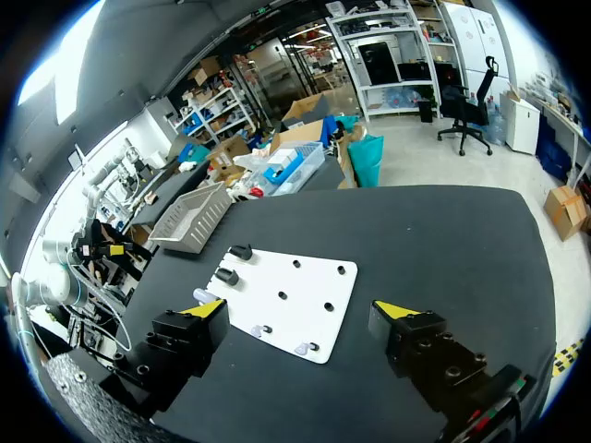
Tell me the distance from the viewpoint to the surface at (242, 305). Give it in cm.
In this image, the depth of the surface at (242, 305) is roughly 32.0 cm.
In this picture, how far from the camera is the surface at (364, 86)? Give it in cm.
The surface at (364, 86) sits 214.0 cm from the camera.
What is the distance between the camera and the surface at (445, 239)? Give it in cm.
The range from the camera to the surface at (445, 239) is 25.0 cm.
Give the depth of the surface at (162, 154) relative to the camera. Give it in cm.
From where the picture was taken, the surface at (162, 154) is about 363.6 cm away.
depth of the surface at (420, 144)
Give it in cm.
The z-distance from the camera to the surface at (420, 144) is 167.5 cm.
